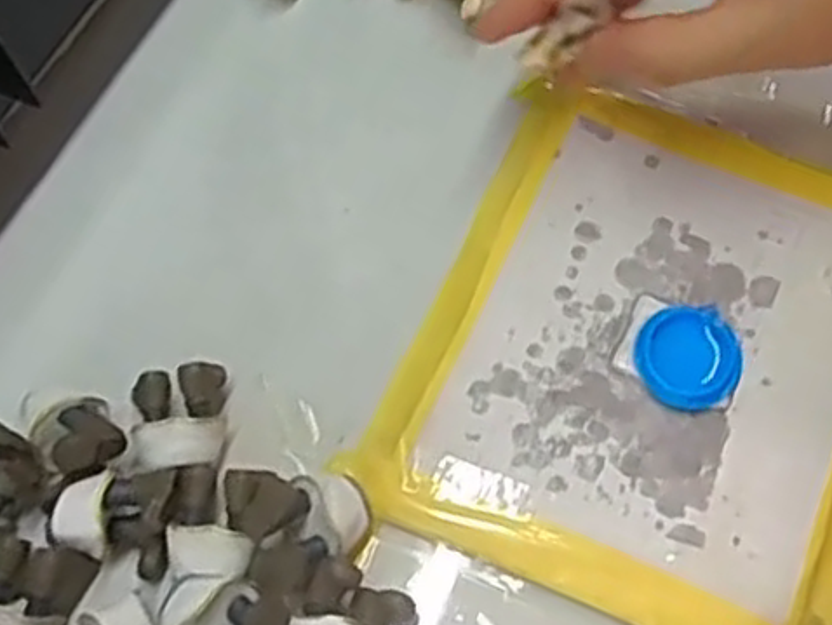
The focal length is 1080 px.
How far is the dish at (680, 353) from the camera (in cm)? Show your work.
Edge pixels: (630, 359), (743, 359)
Real span ≈ 3.2 cm
Span in pixels = 743 - 630 = 113 px
Depth = focal length * real span / span in pixels = 1080 * 3.2 / 113 = 30.6 cm
